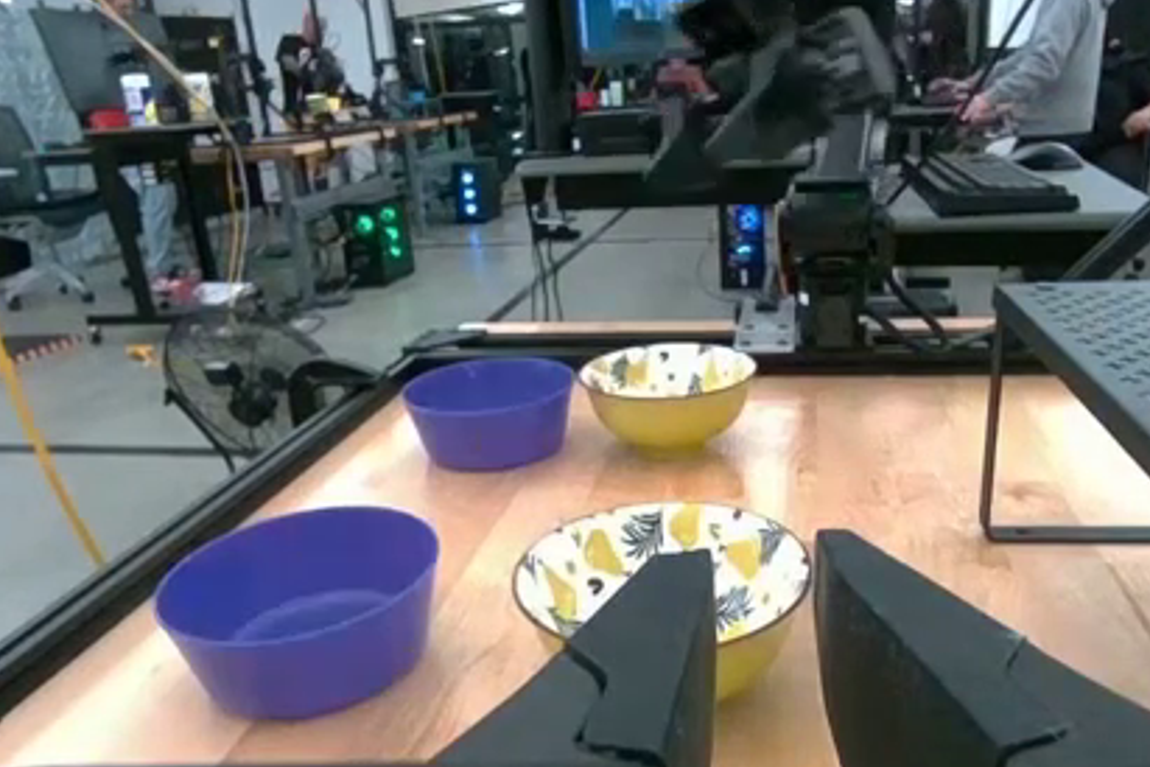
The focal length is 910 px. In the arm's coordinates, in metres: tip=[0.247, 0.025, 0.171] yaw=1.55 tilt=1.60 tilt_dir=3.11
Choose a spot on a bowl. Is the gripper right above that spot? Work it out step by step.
Bowl: at (297, 603)
Going straight down, the gripper lands: below the image
Error right in the image ≈ -0.204 m
Error up in the image ≈ 0.302 m
Image right, in the arm's axes = (cos(yaw), sin(yaw)) = (cos(1.55), sin(1.55)) = (0.021, 1.000)
Image up, in the arm's axes = (-sin(yaw), cos(yaw)) = (-1.000, 0.021)
Move = error right * image right + error up * image up = -0.204 * (0.021, 1.000) + 0.302 * (-1.000, 0.021) = (-0.306, -0.198) m
Goal = tip + move = (0.247, 0.025) + (-0.306, -0.198) = (-0.059, -0.173) m
Distance to move = sqrt((-0.306)^2 + (-0.198)^2) = 0.364 m
Lined up (within 0.02 m)? 0.364 >= 0.02, so no
